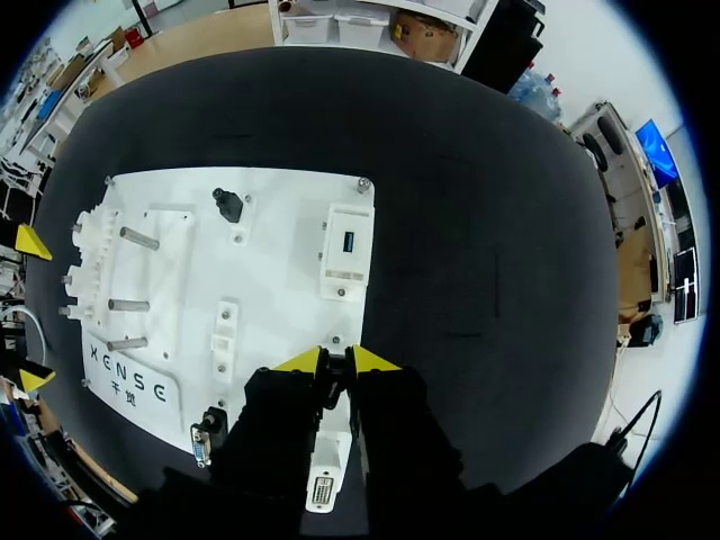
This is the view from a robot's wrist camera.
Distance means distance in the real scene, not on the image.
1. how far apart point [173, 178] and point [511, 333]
About 33.2 centimetres
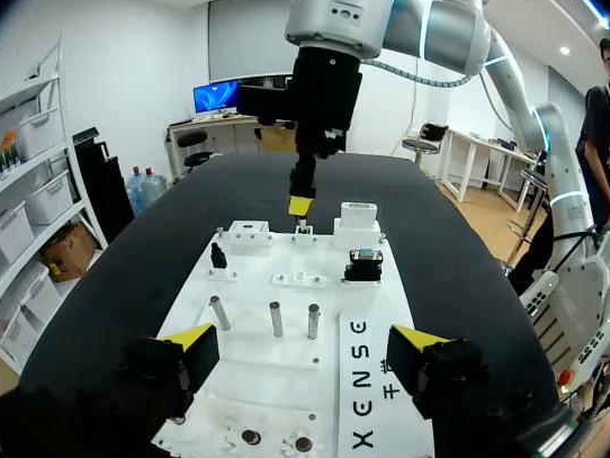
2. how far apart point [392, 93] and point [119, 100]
About 296.1 centimetres
